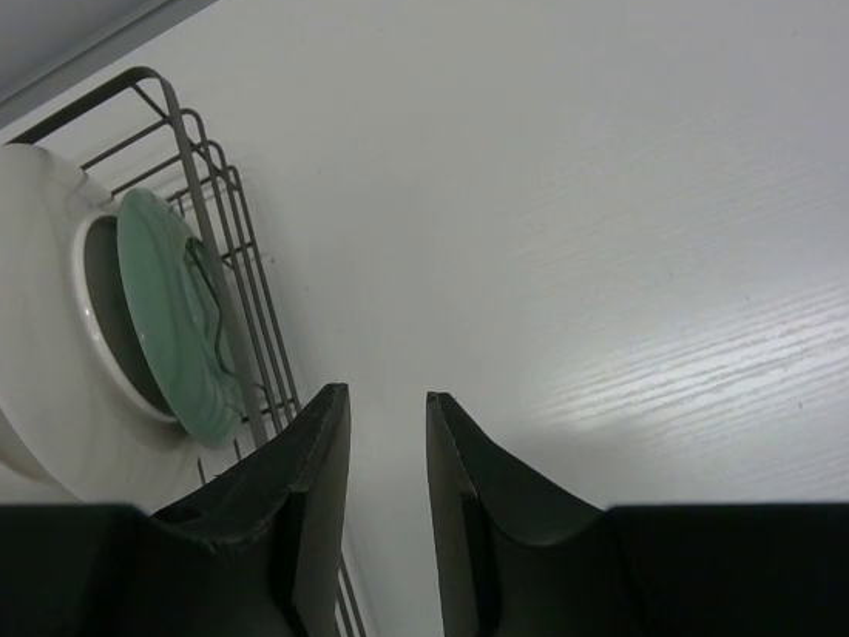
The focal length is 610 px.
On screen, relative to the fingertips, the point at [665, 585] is lower.
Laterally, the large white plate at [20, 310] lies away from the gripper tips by 147 mm to the left.
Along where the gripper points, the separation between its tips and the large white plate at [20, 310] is 82 mm.
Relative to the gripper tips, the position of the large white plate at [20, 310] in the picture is higher.
